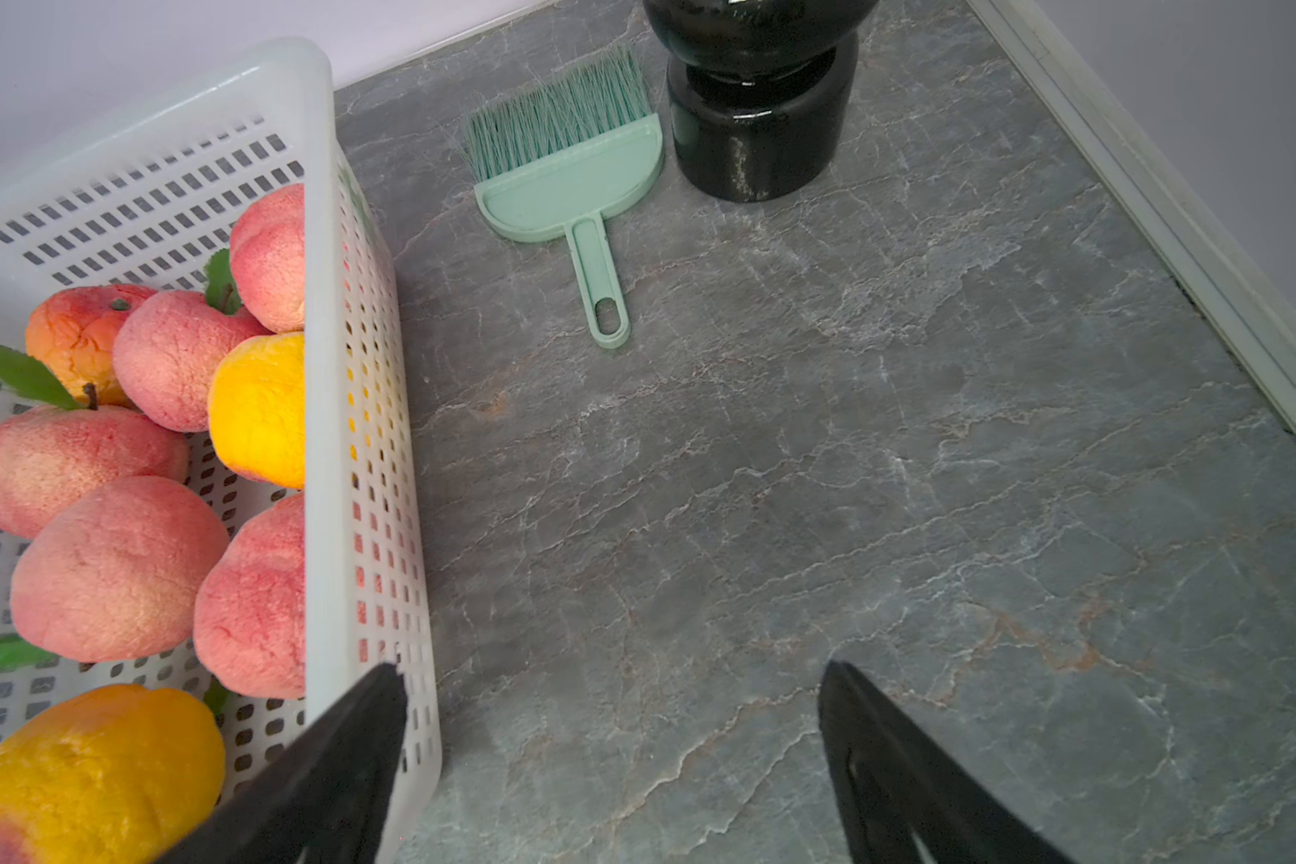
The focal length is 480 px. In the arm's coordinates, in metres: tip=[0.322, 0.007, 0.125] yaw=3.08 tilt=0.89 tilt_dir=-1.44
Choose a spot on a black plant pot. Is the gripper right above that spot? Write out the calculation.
Black plant pot: pixel (760, 70)
Going straight down, the gripper lands at: (675, 671)
Offset right in the image ≈ 0.053 m
Offset up in the image ≈ 0.210 m
Image right, in the arm's axes = (cos(yaw), sin(yaw)) = (cos(3.08), sin(3.08)) = (-0.998, 0.062)
Image up, in the arm's axes = (-sin(yaw), cos(yaw)) = (-0.062, -0.998)
Move = offset right × image right + offset up × image up = 0.053 × (-0.998, 0.062) + 0.210 × (-0.062, -0.998) = (-0.066, -0.206) m
New position = tip + move = (0.322, 0.007) + (-0.066, -0.206) = (0.256, -0.199) m
Length of the move = √((-0.066)² + (-0.206)²) = 0.216 m
Lined up (within 0.02 m)? 0.216 ≥ 0.02, so no
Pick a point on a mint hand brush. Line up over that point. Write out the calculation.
Mint hand brush: pixel (564, 145)
Going straight down, the gripper lands at: (675, 671)
Offset right in the image ≈ -0.055 m
Offset up in the image ≈ 0.277 m
Image right, in the arm's axes = (cos(yaw), sin(yaw)) = (cos(3.08), sin(3.08)) = (-0.998, 0.062)
Image up, in the arm's axes = (-sin(yaw), cos(yaw)) = (-0.062, -0.998)
Move = offset right × image right + offset up × image up = -0.055 × (-0.998, 0.062) + 0.277 × (-0.062, -0.998) = (0.038, -0.280) m
New position = tip + move = (0.322, 0.007) + (0.038, -0.280) = (0.360, -0.273) m
Length of the move = √(0.038² + (-0.280)²) = 0.283 m
Lined up to begin with (within 0.02 m)? 0.283 ≥ 0.02, so no
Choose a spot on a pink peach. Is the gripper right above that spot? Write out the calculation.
Pink peach: pixel (108, 577)
Going straight down, the gripper lands at: (675, 671)
Offset right in the image ≈ -0.217 m
Offset up in the image ≈ 0.031 m
Image right, in the arm's axes = (cos(yaw), sin(yaw)) = (cos(3.08), sin(3.08)) = (-0.998, 0.062)
Image up, in the arm's axes = (-sin(yaw), cos(yaw)) = (-0.062, -0.998)
Move = offset right × image right + offset up × image up = -0.217 × (-0.998, 0.062) + 0.031 × (-0.062, -0.998) = (0.215, -0.044) m
New position = tip + move = (0.322, 0.007) + (0.215, -0.044) = (0.537, -0.037) m
Length of the move = √(0.215² + (-0.044)²) = 0.219 m
Lined up (within 0.02 m)? 0.219 ≥ 0.02, so no
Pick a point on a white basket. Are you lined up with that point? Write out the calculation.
White basket: pixel (122, 208)
Going straight down, the gripper lands at: (675, 671)
Offset right in the image ≈ -0.280 m
Offset up in the image ≈ 0.210 m
Image right, in the arm's axes = (cos(yaw), sin(yaw)) = (cos(3.08), sin(3.08)) = (-0.998, 0.062)
Image up, in the arm's axes = (-sin(yaw), cos(yaw)) = (-0.062, -0.998)
Move = offset right × image right + offset up × image up = -0.280 × (-0.998, 0.062) + 0.210 × (-0.062, -0.998) = (0.266, -0.227) m
New position = tip + move = (0.322, 0.007) + (0.266, -0.227) = (0.588, -0.220) m
Length of the move = √(0.266² + (-0.227)²) = 0.350 m
Lined up (within 0.02 m)? 0.350 ≥ 0.02, so no
